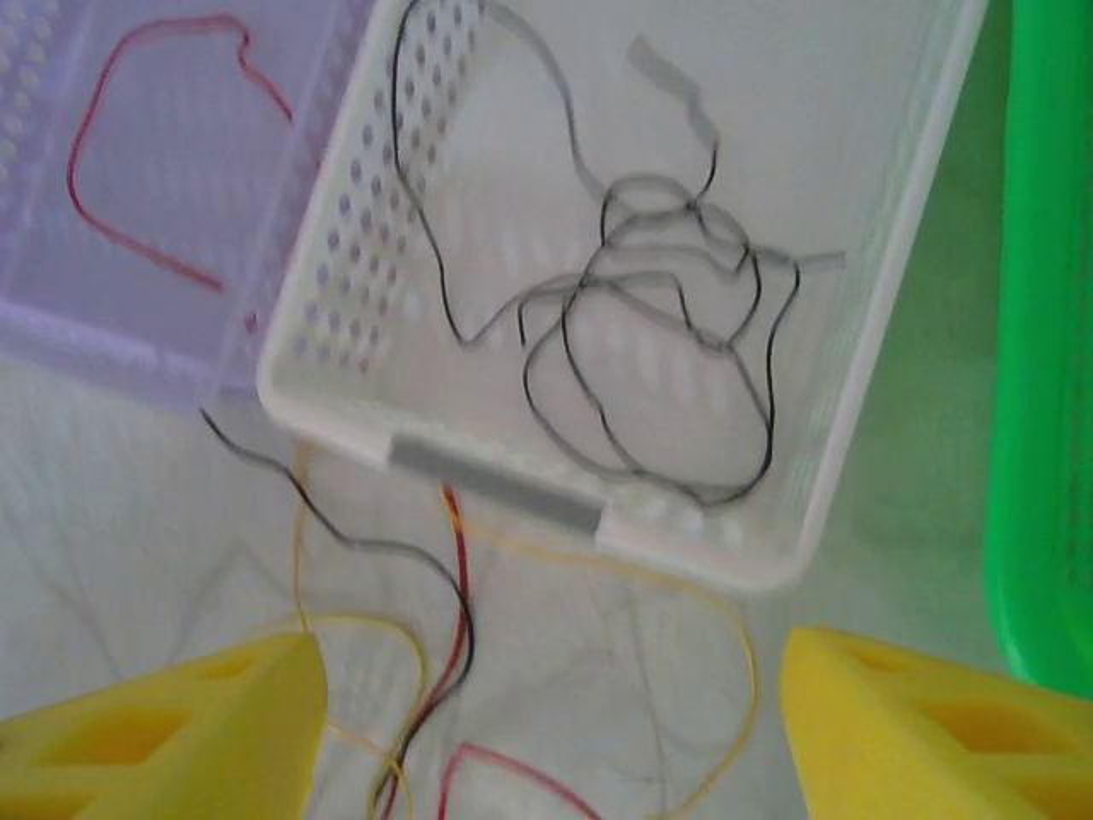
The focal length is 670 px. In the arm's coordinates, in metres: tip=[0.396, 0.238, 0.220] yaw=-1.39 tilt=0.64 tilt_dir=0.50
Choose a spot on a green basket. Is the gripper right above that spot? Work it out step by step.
Green basket: at (1042, 468)
Where the gripper would land: (654, 559)
Error right in the image ≈ 0.108 m
Error up in the image ≈ 0.031 m
Image right, in the arm's axes = (cos(yaw), sin(yaw)) = (cos(-1.39), sin(-1.39)) = (0.180, -0.984)
Image up, in the arm's axes = (-sin(yaw), cos(yaw)) = (0.984, 0.180)
Move = error right · image right + error up · image up = 0.108 · (0.180, -0.984) + 0.031 · (0.984, 0.180) = (0.050, -0.101) m
Target = tip + move = (0.396, 0.238) + (0.050, -0.101) = (0.446, 0.137) m
Length of the move = √(0.050² + (-0.101)²) = 0.113 m
Lined up (within 0.02 m)? 0.113 ≥ 0.02, so no
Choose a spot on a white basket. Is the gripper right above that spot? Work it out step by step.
White basket: at (829, 94)
Where the gripper would land: (654, 559)
Error right in the image ≈ 0.082 m
Error up in the image ≈ 0.198 m
Image right, in the arm's axes = (cos(yaw), sin(yaw)) = (cos(-1.39), sin(-1.39)) = (0.180, -0.984)
Image up, in the arm's axes = (-sin(yaw), cos(yaw)) = (0.984, 0.180)
Move = error right · image right + error up · image up = 0.082 · (0.180, -0.984) + 0.198 · (0.984, 0.180) = (0.210, -0.045) m
Target = tip + move = (0.396, 0.238) + (0.210, -0.045) = (0.606, 0.193) m
Length of the move = √(0.210² + (-0.045)²) = 0.215 m
Lined up (within 0.02 m)? 0.215 ≥ 0.02, so no
